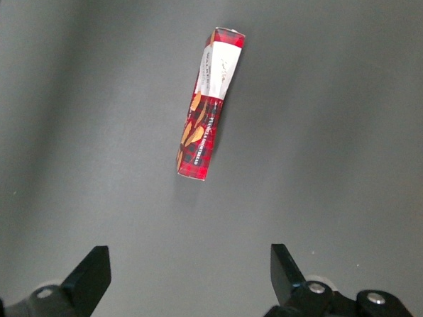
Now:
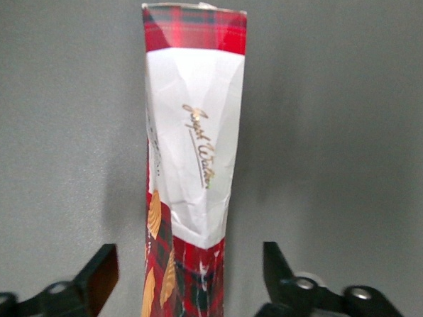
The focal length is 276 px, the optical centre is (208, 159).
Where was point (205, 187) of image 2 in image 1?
[221, 82]
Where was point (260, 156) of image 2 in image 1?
[245, 91]
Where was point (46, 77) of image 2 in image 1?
[164, 35]
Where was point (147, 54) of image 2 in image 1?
[214, 42]
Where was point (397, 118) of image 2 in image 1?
[314, 89]
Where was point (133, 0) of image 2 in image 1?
[206, 8]
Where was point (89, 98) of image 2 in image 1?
[179, 48]
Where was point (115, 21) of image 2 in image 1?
[197, 16]
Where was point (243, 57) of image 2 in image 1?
[240, 48]
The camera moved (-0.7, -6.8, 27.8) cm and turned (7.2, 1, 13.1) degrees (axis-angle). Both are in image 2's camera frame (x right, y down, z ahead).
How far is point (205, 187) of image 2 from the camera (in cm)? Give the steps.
Match in image 1: (221, 82)
Lens distortion: small
With the camera's turn undone = (221, 82) rotated by (-7.2, -1, -13.1) degrees = (203, 118)
Shift in y = 118 − 187 = -69 px
Pixels from centre = 118 − 159 = -41 px
Depth = (focal length × move down − pixels from centre × move ahead) ÷ shift = (276 × (-6.8) − (-41) × 27.8) ÷ (-69) = (-1876.8 − (-1139.8)) ÷ (-69) = -737 ÷ (-69) = 10.7 cm
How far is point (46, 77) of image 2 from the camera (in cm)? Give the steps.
Match in image 1: (164, 35)
Lens distortion: small
With the camera's turn undone = (164, 35) rotated by (-7.2, -1, -13.1) degrees = (139, 87)
Shift in x = 139 − 46 = 93 px
Pixels from centre = 139 − 208 = -69 px
Depth = (focal length × move right − pixels from centre × move ahead) ÷ shift = (276 × (-0.7) − (-69) × 27.8) ÷ 93 = (-193.2 − (-1918.2)) ÷ 93 = 1725 ÷ 93 = 18.5 cm
